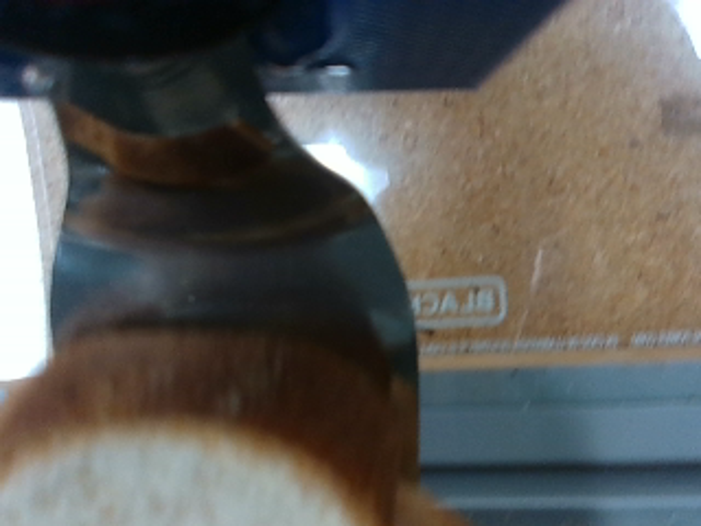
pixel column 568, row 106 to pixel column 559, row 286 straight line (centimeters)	5.9
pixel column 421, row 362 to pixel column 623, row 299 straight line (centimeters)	8.9
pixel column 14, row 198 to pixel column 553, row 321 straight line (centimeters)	20.2
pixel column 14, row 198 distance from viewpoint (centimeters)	25.4
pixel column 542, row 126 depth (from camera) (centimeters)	21.8
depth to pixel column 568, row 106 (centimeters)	21.6
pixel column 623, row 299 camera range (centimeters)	22.4
